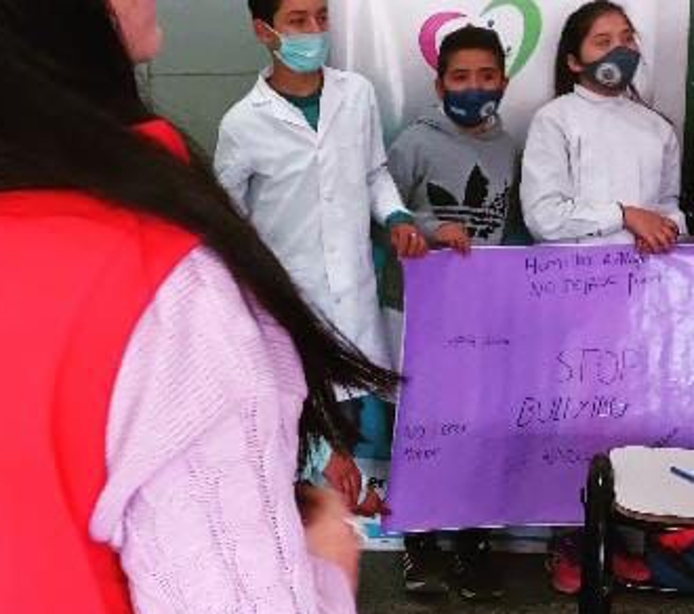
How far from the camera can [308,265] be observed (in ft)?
10.4

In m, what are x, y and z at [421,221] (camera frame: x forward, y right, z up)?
(3.09, 0.20, 0.23)

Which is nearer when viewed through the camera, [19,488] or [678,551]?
[19,488]

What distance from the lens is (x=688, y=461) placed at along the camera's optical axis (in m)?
1.90

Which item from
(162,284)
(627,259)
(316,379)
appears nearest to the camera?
(162,284)

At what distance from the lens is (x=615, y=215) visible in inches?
116

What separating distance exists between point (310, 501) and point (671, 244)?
2.35m

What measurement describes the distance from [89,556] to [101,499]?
1.5 inches

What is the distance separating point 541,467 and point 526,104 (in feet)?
3.65

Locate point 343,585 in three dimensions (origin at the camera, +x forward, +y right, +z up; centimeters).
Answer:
(68, 0, -17)

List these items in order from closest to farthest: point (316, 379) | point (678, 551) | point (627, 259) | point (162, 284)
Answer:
point (162, 284) → point (316, 379) → point (678, 551) → point (627, 259)

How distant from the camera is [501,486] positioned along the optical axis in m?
3.05

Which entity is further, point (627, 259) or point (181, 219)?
point (627, 259)

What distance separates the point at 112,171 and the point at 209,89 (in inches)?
130

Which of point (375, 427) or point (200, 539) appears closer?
point (200, 539)

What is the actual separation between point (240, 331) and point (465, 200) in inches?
105

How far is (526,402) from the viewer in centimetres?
300

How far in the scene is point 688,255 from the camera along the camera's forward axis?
2.92 m

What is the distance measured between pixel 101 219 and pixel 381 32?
2.96m

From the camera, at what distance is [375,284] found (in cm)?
324

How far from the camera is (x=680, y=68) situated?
3412mm

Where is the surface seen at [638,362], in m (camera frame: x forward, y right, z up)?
(2.97, 0.77, -0.15)

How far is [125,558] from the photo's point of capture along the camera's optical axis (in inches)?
23.1
